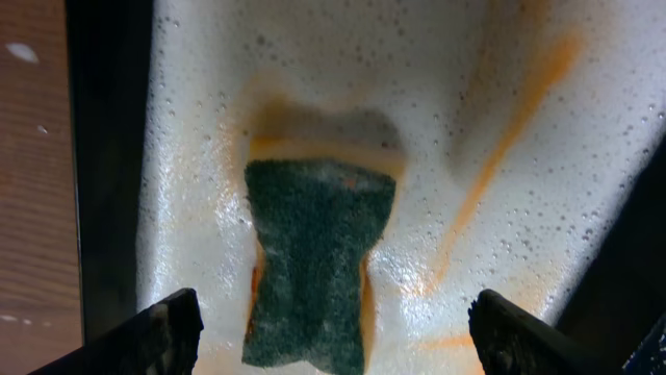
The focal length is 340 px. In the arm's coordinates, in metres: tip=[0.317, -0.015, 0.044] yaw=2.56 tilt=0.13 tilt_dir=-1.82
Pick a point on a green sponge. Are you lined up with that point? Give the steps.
Green sponge: at (319, 198)
Where the gripper would land: (336, 262)
Error right in the picture ≈ -0.006 m
Error up in the picture ≈ 0.022 m
Picture right, in the arm's axes = (cos(yaw), sin(yaw)) = (cos(2.56), sin(2.56)) = (-0.836, 0.549)
Picture up, in the arm's axes = (-sin(yaw), cos(yaw)) = (-0.549, -0.836)
Move = error right × picture right + error up × picture up = -0.006 × (-0.836, 0.549) + 0.022 × (-0.549, -0.836) = (-0.007, -0.022) m
Target = tip + move = (0.317, -0.015) + (-0.007, -0.022) = (0.310, -0.037) m
Length of the move = √((-0.007)² + (-0.022)²) = 0.023 m
Lined up (within 0.02 m)? 0.023 ≥ 0.02, so no
